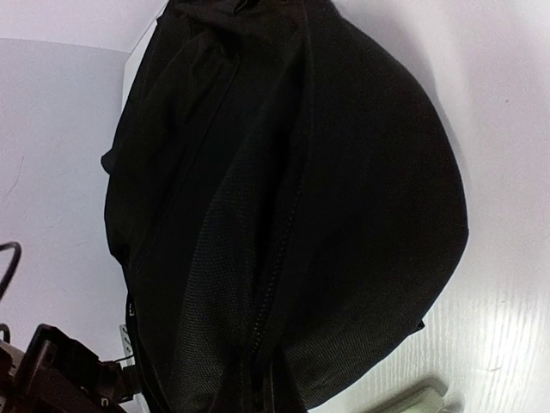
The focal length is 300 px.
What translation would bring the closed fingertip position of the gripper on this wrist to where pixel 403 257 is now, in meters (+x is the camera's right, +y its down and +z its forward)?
(0.066, -0.026, 0.044)

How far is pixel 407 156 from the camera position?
14.7cm

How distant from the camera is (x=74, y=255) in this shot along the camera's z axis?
1.954 feet

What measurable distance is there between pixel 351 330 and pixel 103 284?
2.263 feet

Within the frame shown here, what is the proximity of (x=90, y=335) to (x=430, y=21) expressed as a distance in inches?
32.85

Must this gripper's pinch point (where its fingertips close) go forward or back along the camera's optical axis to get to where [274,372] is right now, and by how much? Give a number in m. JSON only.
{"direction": "back", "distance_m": 0.019}

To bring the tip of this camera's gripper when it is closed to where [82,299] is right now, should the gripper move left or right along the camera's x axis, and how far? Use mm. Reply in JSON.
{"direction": "left", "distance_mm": 453}

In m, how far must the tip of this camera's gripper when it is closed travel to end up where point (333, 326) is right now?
0.044

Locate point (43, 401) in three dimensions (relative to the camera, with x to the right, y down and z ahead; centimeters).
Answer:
(-11.9, 10.3, 10.1)

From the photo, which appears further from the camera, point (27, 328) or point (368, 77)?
point (27, 328)

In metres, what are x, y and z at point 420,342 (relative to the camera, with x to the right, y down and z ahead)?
(0.105, 0.093, 0.173)

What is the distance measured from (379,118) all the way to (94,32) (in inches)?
30.23

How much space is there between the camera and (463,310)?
0.152 meters

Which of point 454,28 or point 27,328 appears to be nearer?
point 454,28

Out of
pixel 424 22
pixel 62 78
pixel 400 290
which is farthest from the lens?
pixel 62 78

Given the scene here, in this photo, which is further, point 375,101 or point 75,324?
point 75,324

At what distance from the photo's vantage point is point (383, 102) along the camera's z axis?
148 mm

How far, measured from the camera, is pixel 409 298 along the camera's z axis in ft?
0.437

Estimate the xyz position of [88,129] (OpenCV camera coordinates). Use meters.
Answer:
(-0.457, -0.196, 0.637)

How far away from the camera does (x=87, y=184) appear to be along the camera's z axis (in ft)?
2.071

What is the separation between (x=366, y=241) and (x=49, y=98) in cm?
78.6

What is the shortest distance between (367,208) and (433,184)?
0.042 m

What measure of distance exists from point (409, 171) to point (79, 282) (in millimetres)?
722

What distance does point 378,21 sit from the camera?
0.183 meters

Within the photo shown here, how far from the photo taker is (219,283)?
0.092 meters

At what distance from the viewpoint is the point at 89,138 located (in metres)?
0.640

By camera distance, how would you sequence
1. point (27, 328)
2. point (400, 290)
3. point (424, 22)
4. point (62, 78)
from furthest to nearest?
1. point (62, 78)
2. point (27, 328)
3. point (424, 22)
4. point (400, 290)
